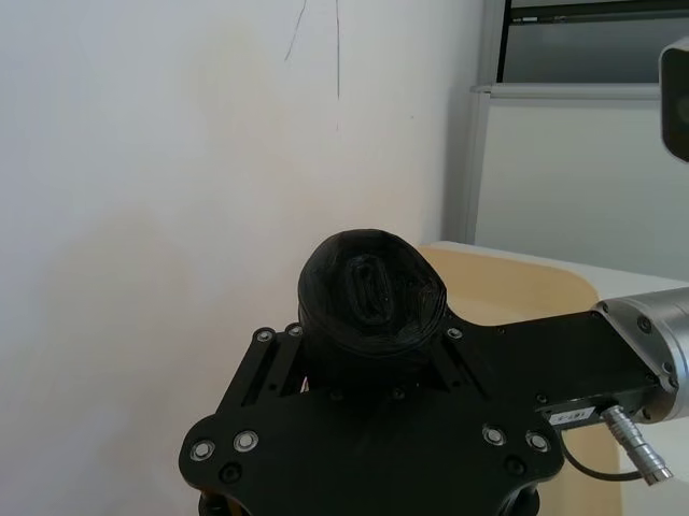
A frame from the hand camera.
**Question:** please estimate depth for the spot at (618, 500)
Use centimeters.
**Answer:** 29.4 cm

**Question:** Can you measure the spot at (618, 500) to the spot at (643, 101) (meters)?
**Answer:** 0.714 m

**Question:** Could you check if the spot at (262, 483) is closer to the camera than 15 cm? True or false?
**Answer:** true

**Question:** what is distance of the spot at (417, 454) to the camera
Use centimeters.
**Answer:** 11.3 cm

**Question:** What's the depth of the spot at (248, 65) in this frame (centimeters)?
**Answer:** 30.6 cm

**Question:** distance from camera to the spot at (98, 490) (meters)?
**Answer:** 0.259 m

